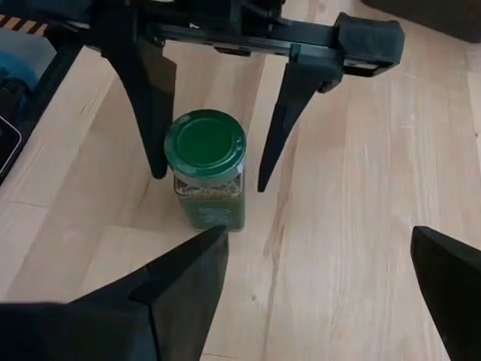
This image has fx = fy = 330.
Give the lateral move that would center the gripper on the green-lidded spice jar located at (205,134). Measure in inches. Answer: 2.3in to the left, roughly.
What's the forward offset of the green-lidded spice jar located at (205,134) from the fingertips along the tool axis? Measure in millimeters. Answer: 83mm.
